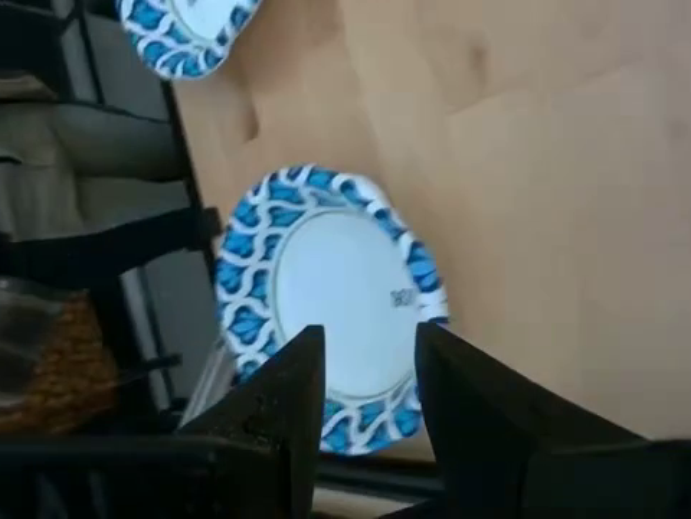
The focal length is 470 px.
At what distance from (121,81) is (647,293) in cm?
219.7

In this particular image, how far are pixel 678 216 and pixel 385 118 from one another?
15.6 cm

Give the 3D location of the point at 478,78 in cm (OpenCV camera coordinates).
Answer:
(6.9, -9.4, 24.4)

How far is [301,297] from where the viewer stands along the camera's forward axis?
1.117 feet

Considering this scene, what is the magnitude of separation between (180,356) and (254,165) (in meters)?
1.699

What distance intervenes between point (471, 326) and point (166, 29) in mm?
323

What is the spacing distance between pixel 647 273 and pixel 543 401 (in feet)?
0.587

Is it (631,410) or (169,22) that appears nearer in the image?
(631,410)

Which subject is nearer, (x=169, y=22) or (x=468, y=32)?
(x=468, y=32)

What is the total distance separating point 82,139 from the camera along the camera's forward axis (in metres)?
0.633

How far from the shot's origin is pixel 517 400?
6.9 centimetres

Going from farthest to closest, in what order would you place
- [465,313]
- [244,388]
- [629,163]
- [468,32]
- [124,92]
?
1. [124,92]
2. [465,313]
3. [468,32]
4. [629,163]
5. [244,388]

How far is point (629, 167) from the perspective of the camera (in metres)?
0.210

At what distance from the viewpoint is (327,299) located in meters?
0.328

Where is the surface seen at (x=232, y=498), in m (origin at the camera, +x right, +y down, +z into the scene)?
(-0.009, 0.019, 0.037)

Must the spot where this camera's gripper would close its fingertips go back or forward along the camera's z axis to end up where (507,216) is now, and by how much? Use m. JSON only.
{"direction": "forward", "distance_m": 0.136}

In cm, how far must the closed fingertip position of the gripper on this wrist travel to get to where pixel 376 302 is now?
19.5

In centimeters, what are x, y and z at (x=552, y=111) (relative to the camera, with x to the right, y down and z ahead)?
(9.8, -7.0, 22.6)

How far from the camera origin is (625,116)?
20.8 centimetres

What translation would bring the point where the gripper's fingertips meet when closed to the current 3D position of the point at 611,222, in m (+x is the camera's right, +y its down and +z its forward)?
(0.116, -0.036, 0.109)

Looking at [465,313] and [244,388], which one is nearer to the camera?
[244,388]

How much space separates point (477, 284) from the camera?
26.1cm

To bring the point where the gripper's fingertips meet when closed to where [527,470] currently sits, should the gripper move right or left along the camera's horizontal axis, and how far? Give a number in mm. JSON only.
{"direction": "right", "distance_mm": 17}

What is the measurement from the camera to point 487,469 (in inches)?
2.75

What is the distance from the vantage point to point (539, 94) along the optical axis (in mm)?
228

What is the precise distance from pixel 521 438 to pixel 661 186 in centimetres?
19.1

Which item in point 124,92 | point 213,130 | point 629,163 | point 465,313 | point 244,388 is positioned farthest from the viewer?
point 124,92
